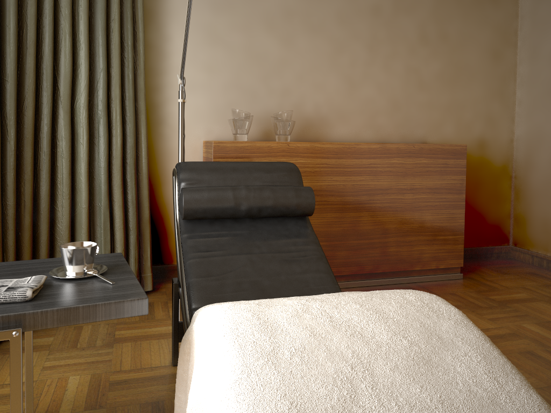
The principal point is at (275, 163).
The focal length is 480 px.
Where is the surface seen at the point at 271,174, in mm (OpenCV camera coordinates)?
(-18, 49, 2147)

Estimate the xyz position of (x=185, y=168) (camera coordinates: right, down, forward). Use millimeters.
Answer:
(-392, 19, 2080)

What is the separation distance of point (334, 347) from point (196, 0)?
2581mm

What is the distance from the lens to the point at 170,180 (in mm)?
3030

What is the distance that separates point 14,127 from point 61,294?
1.24 meters

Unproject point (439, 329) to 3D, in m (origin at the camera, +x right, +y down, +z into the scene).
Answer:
(0.36, 0.36, 1.04)

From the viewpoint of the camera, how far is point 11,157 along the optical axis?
2084mm

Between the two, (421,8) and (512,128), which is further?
(512,128)

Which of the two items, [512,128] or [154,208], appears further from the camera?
[512,128]

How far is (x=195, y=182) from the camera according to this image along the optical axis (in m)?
2.03

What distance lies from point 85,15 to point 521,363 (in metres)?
2.55

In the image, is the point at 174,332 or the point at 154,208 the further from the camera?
the point at 154,208

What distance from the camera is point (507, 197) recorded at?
377cm

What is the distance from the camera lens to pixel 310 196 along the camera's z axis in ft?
6.62

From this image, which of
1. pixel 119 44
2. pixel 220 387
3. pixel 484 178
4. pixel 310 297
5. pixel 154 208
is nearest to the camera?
pixel 220 387

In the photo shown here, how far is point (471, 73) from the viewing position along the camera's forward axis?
143 inches

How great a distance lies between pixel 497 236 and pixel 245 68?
2.38 metres

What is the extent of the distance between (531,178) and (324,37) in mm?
1906

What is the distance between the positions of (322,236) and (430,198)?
0.77 meters

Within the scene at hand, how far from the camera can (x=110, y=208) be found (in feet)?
8.50

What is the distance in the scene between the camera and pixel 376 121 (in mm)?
3416

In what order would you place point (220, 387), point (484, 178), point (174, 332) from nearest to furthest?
point (220, 387), point (174, 332), point (484, 178)

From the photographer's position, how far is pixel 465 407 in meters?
0.85
